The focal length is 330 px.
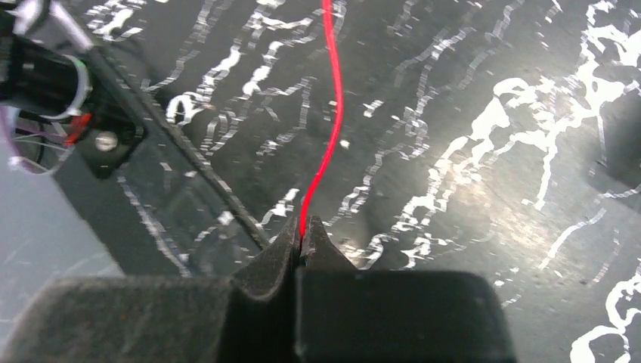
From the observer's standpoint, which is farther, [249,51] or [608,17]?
[249,51]

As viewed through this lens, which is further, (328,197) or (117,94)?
(117,94)

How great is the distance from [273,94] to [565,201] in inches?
8.97

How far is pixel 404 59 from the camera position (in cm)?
24.9

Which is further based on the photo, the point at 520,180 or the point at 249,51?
the point at 249,51

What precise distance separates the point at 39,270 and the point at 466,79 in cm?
43.4

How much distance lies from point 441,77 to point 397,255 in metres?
0.14

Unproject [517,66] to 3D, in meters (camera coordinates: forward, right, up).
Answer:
(0.228, 0.138, 0.083)

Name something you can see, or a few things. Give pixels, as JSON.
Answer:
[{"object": "single taut red cable", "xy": [338, 106]}]

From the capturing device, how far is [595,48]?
0.22m

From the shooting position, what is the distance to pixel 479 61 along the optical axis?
0.771ft

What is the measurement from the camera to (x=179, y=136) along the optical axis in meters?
0.30

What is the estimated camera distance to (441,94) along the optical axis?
24.0cm

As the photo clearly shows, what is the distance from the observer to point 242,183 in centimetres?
27.6

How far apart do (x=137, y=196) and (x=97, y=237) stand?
0.06 m

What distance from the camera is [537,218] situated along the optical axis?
0.711 feet

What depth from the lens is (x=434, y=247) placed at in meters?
0.23

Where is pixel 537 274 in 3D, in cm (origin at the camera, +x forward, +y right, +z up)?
(21.4, 14.2, -5.9)
